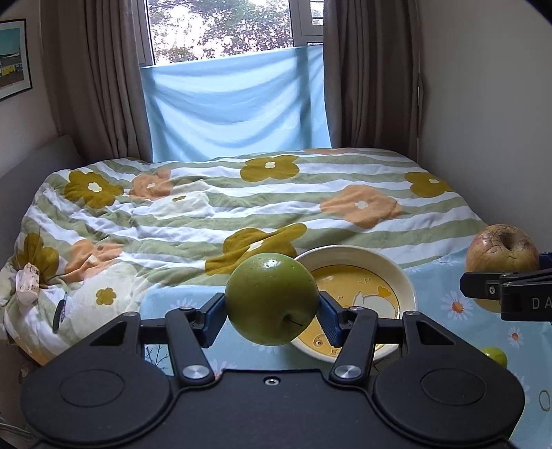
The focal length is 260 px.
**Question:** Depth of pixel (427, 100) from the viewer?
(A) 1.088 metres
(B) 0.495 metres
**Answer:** (A)

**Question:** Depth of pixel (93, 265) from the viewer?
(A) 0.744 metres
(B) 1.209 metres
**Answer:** (A)

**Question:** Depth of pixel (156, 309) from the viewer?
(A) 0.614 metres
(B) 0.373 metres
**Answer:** (B)

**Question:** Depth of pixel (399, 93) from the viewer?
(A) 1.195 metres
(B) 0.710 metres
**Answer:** (A)

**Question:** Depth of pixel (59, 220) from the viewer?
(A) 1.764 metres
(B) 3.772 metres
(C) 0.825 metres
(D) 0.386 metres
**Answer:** (C)

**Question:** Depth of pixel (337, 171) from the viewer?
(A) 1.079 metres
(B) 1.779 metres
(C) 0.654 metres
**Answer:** (A)

